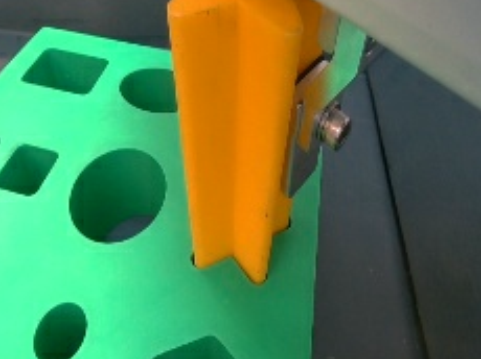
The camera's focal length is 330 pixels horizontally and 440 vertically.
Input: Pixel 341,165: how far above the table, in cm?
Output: 0.0 centimetres
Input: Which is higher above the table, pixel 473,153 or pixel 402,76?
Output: Pixel 473,153
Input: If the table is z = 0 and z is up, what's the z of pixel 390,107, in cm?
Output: 1.5 centimetres
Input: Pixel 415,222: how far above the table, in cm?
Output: 1.5 centimetres
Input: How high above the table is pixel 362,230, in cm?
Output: 0.0 centimetres
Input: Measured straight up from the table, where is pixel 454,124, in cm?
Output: 4.7 centimetres
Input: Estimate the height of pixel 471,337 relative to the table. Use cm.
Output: 2.7 centimetres
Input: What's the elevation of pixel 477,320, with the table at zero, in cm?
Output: 3.1 centimetres
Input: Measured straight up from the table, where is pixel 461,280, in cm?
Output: 2.9 centimetres
